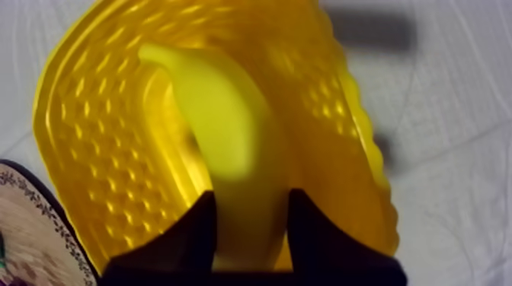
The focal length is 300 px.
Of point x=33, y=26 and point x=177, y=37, point x=33, y=26 is lower.
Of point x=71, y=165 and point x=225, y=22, point x=225, y=22 is lower.
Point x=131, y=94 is two centimetres above the tabletop.
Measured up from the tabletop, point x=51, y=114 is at ten centimetres.
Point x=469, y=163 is zero centimetres above the tabletop.
